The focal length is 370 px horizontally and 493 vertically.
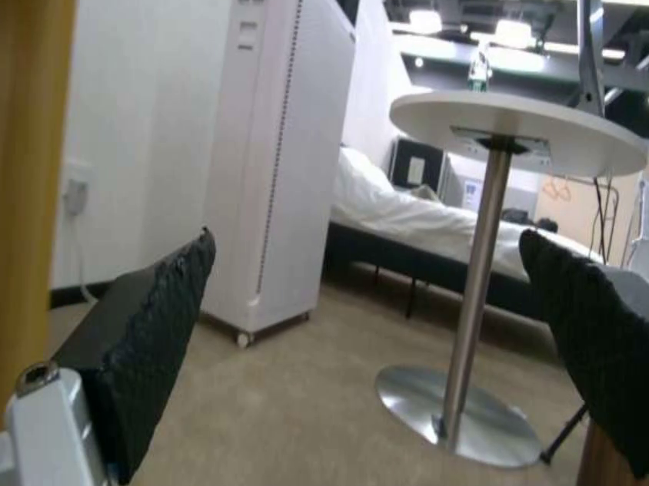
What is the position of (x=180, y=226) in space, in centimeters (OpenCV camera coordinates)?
(-62.4, -5.4, 163.4)

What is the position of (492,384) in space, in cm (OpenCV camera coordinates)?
(68.4, 43.1, 147.2)

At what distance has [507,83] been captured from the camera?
6.17 m

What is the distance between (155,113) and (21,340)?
1.02 m

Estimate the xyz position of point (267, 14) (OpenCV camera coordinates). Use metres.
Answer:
(-0.181, -0.548, 1.186)

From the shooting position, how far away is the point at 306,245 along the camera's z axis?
1.49m

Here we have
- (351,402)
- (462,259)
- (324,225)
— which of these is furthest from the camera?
(462,259)

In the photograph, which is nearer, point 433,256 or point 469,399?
point 469,399

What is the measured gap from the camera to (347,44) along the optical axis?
148.2 cm

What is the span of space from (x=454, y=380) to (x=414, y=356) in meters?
0.42

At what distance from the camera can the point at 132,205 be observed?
1.40 meters

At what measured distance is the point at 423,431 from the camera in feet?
3.31

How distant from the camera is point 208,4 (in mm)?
1557

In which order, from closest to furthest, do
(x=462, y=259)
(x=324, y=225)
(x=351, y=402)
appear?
(x=351, y=402)
(x=324, y=225)
(x=462, y=259)

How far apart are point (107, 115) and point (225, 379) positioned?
77.2cm

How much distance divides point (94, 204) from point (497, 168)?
130.0cm

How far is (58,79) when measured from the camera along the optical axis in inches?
19.59

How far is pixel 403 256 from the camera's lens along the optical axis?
7.058 ft

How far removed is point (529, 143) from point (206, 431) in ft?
3.33

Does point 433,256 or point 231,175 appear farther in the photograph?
point 433,256

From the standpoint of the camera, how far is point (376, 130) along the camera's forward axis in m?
3.99

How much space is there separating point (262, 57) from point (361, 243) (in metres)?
1.21

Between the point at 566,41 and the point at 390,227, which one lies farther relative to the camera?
the point at 566,41
